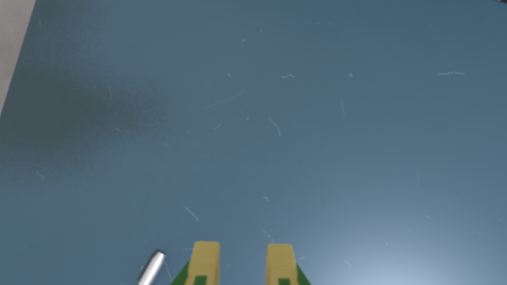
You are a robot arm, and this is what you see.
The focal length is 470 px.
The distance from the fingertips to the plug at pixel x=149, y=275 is 10 inches.
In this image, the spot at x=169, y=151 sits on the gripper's left.
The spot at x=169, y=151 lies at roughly 15 inches from the camera.
